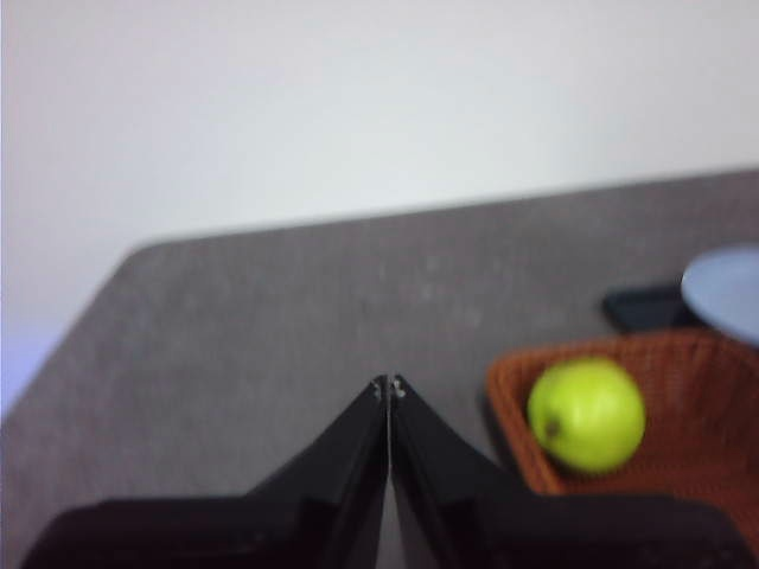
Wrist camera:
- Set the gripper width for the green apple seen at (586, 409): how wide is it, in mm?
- 74mm.
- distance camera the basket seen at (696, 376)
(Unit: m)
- 0.418m.
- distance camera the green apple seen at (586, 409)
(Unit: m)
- 0.341m.
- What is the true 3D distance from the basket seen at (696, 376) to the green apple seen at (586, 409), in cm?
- 13.7cm.
